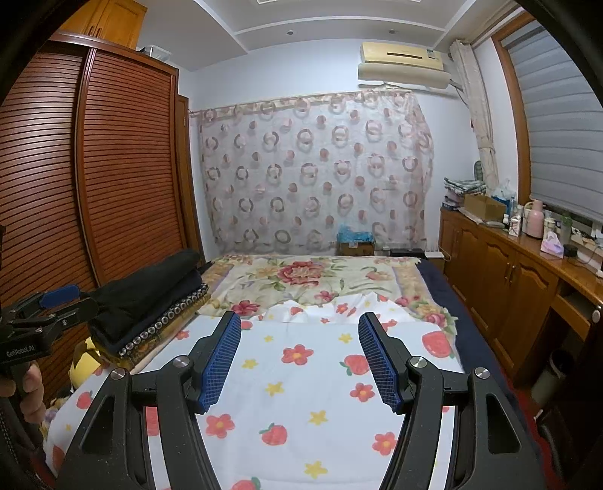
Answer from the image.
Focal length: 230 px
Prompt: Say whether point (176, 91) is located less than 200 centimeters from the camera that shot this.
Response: yes

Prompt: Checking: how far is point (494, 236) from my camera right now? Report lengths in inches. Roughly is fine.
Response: 42 inches

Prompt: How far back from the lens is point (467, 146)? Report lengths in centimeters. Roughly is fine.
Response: 156 centimeters

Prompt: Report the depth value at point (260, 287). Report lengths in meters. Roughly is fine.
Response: 1.18 meters

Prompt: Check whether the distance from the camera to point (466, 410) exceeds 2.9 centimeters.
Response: yes

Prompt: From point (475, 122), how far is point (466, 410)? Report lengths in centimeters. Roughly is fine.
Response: 222 centimeters

